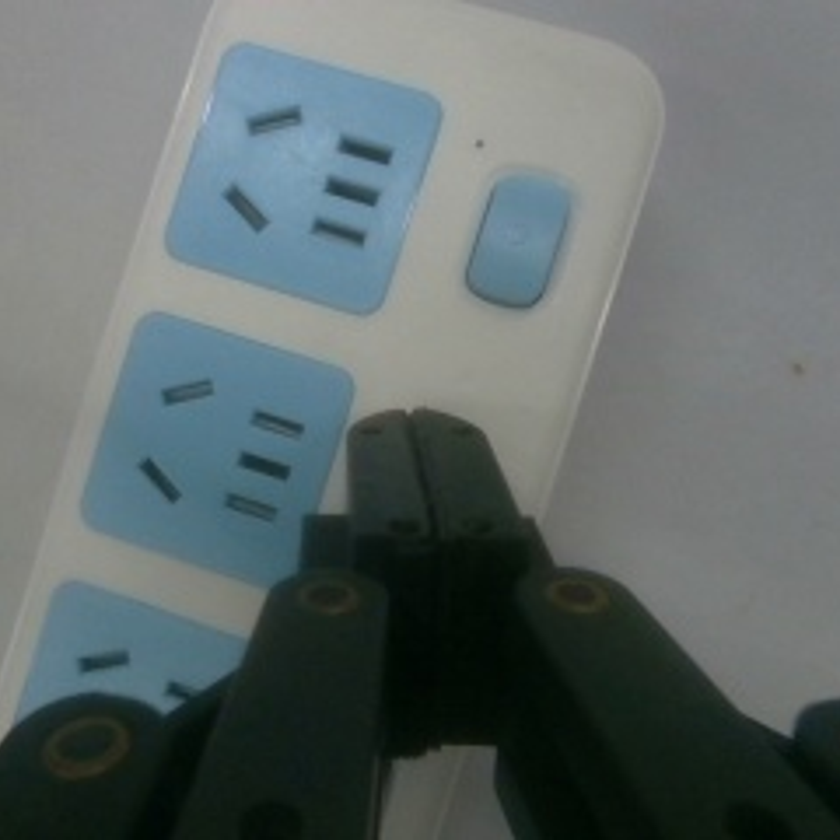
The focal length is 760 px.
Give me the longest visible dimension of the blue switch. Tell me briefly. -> About 1.8 cm.
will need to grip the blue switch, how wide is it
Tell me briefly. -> About 1.1 cm across.
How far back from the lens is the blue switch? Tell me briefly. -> Maybe 10.3 cm.
